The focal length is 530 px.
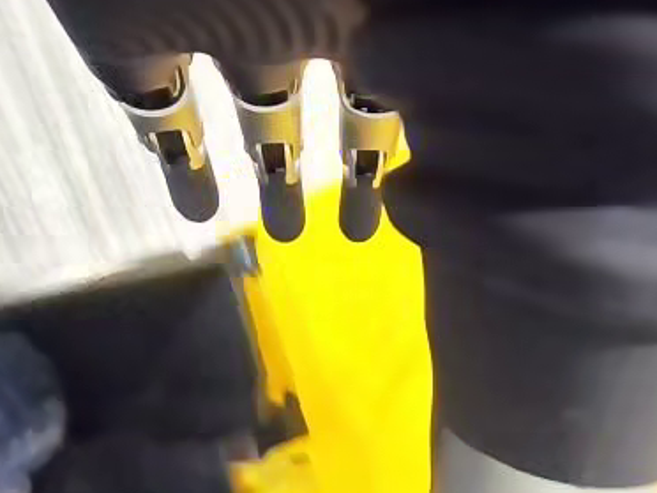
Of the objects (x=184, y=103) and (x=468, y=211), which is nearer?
(x=468, y=211)

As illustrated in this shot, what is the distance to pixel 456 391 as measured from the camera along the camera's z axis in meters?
0.08

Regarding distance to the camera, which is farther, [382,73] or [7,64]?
[7,64]

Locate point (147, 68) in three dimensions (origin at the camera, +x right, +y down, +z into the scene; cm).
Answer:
(-3.4, -3.3, 11.1)

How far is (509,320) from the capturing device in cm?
6.6

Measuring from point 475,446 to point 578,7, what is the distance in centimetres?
6.6

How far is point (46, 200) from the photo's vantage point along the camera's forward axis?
2.166 ft

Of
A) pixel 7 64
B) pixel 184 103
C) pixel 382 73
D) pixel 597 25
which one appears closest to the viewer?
pixel 597 25

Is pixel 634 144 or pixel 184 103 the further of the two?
pixel 184 103

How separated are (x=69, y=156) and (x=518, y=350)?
71.5 centimetres

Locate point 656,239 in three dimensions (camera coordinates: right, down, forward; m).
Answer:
(0.034, -0.001, 0.053)

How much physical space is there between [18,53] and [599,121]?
2.448ft

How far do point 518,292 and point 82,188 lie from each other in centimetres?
71.2

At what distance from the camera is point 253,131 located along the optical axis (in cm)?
16.1

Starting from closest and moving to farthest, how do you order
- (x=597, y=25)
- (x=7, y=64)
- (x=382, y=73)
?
1. (x=597, y=25)
2. (x=382, y=73)
3. (x=7, y=64)

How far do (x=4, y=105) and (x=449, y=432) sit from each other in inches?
27.30

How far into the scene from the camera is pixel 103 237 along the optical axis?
706 millimetres

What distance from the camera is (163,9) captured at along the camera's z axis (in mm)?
87

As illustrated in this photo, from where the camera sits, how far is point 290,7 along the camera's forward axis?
0.255 ft

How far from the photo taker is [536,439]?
3.24 inches

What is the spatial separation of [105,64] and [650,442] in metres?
0.12

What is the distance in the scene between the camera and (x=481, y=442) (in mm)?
85

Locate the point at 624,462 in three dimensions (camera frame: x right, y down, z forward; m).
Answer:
(0.049, 0.035, 0.080)
